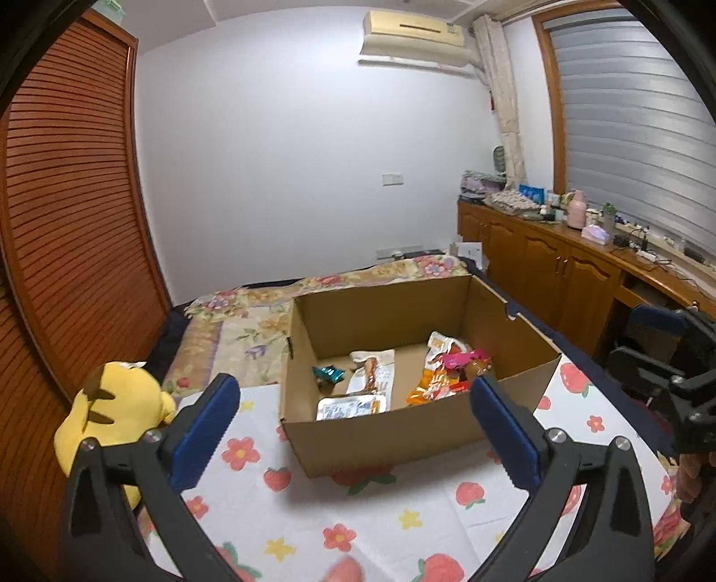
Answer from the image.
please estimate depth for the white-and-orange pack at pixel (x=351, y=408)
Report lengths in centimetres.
About 31.3 cm

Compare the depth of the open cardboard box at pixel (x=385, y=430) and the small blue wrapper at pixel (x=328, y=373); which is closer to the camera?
The open cardboard box

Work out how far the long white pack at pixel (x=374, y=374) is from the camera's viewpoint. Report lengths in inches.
About 15.5 in

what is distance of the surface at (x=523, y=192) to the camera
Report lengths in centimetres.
About 165.5 cm

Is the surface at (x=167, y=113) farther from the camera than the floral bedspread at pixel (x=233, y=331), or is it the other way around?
The surface at (x=167, y=113)

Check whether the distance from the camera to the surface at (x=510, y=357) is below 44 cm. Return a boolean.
True

